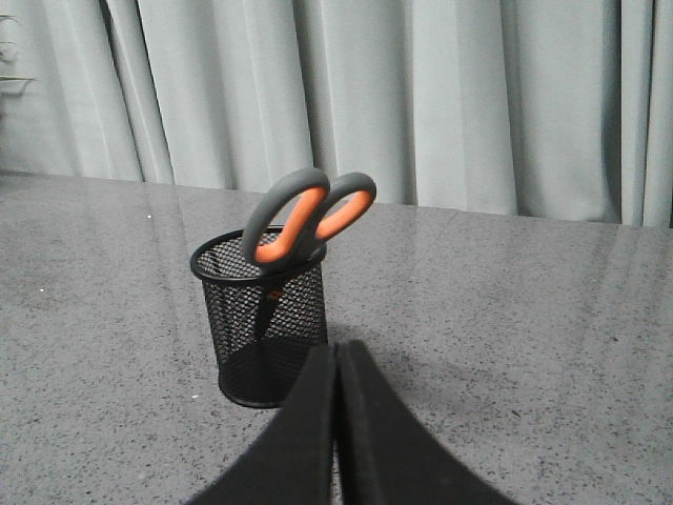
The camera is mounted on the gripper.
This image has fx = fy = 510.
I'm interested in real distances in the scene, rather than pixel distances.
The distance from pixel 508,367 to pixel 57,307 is 40.4 cm.
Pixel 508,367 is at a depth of 36.1 cm.
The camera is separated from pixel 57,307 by 48.8 cm.
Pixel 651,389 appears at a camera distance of 33.2 cm.
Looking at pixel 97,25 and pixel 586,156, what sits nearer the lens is pixel 586,156.
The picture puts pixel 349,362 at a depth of 10.1 cm.
